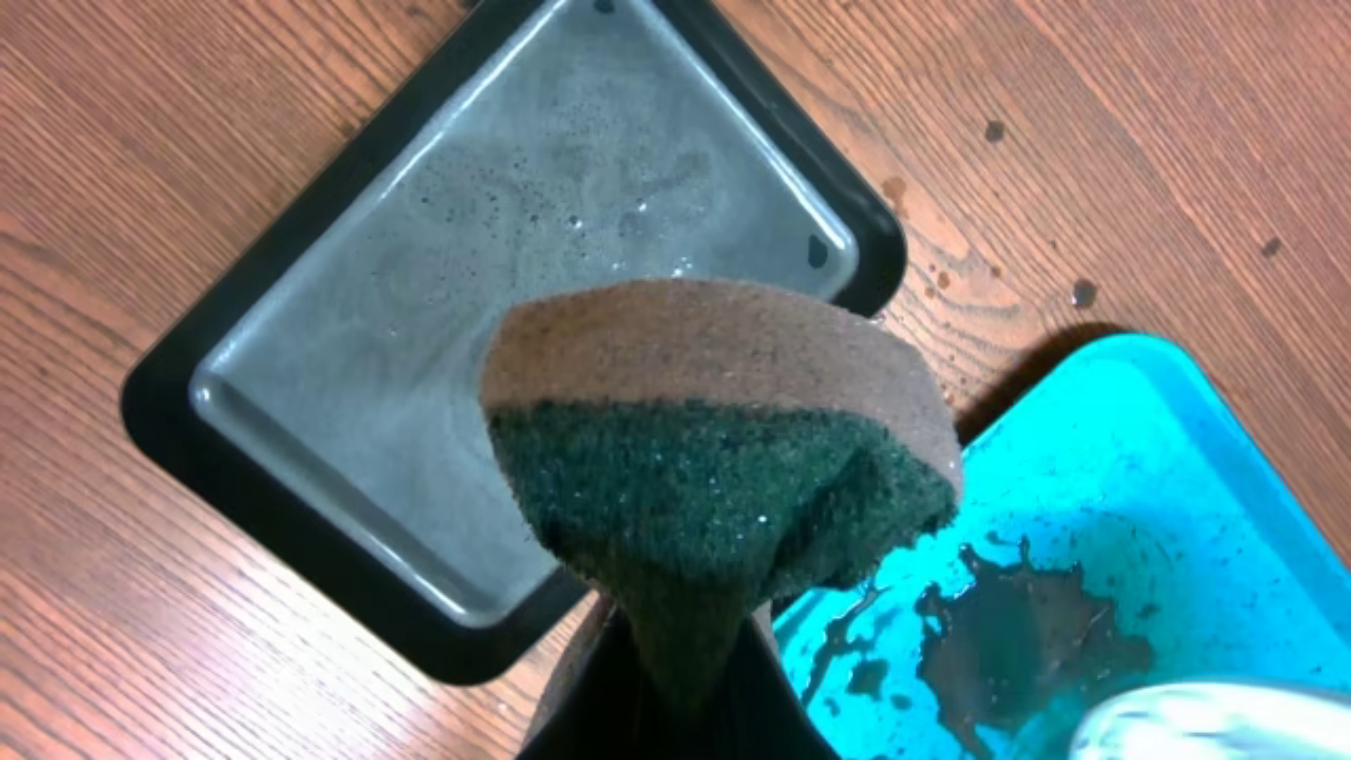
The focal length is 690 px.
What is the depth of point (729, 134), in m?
0.29
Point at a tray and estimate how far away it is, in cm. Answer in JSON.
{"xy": [594, 150], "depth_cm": 28.3}
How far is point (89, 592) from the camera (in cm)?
30.3
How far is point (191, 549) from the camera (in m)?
0.30
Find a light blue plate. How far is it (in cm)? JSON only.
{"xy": [1119, 471], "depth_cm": 34.1}
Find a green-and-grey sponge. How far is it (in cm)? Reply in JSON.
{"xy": [725, 442], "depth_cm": 6.4}
